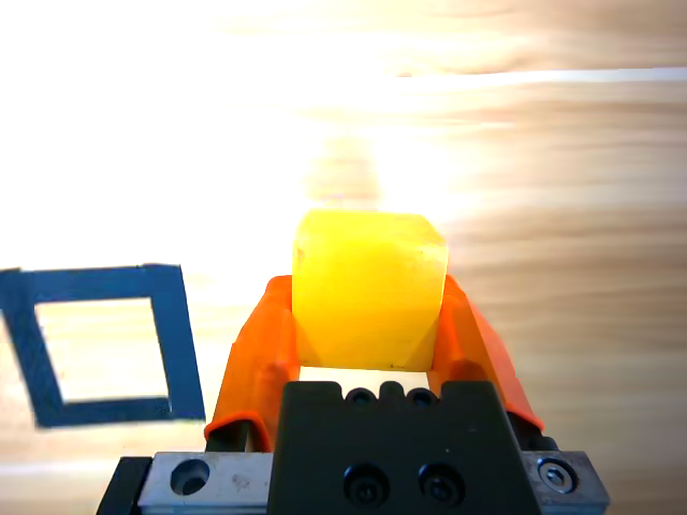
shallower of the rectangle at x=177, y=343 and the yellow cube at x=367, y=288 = the yellow cube
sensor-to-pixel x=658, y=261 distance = 0.231 m
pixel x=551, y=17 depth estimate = 0.186 m
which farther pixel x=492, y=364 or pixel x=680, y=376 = pixel x=680, y=376
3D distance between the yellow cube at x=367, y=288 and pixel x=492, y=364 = 0.038 m
